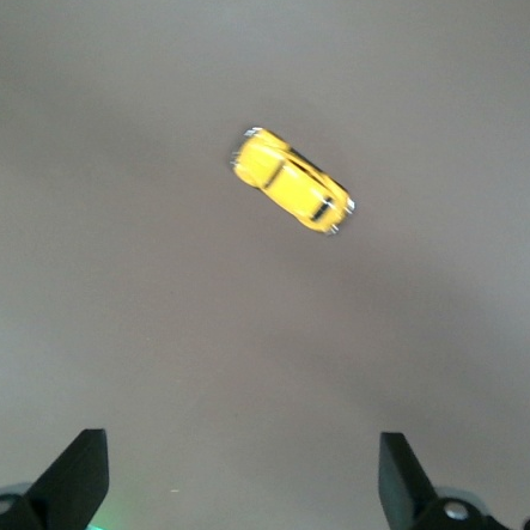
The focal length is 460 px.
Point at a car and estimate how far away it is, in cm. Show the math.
Position in the image: (266, 160)
Endpoints: (241, 144), (344, 219)
Span in pixels = √((344 − 241)² + (219 − 144)²) = 127 px
Physical span ≈ 11.1 cm
Distance = focal length × physical span / span in pixels = 460 × 11.1 / 127 = 40.2 cm
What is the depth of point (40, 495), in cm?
11.4
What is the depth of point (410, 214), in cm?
41.0
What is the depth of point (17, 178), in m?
0.44
